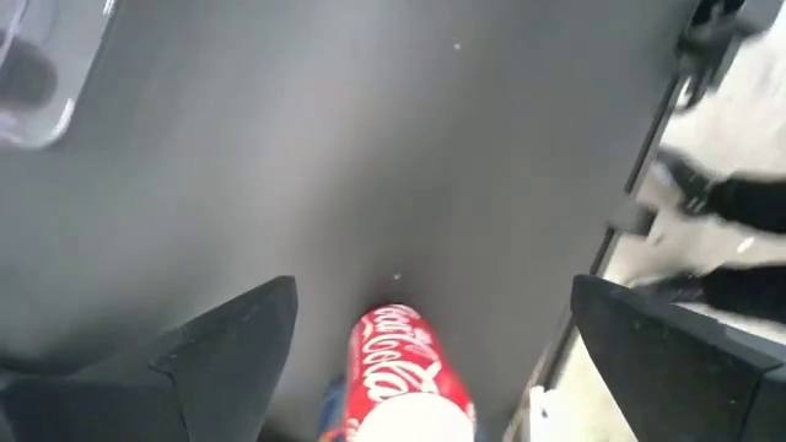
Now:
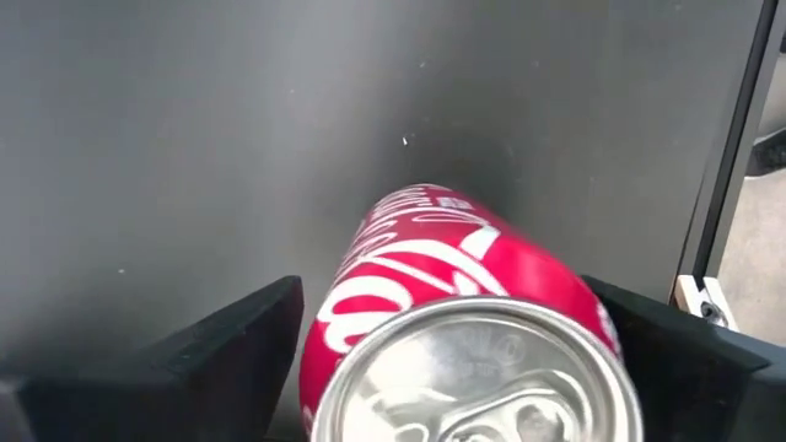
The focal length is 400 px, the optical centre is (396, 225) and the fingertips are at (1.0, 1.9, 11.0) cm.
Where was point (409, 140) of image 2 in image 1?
[397, 278]
